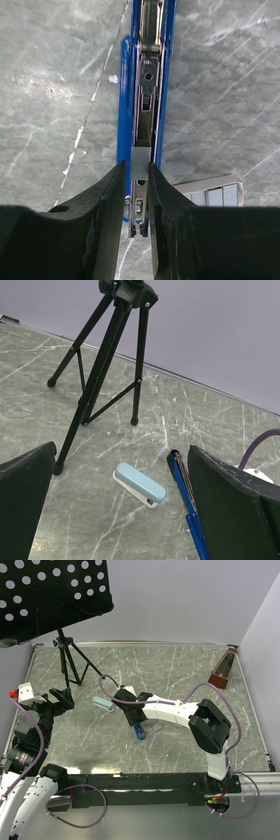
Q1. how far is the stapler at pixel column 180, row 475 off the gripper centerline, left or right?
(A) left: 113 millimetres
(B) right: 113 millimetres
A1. (B) right: 113 millimetres

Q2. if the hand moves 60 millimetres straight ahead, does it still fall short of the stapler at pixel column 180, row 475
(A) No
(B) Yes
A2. (B) Yes

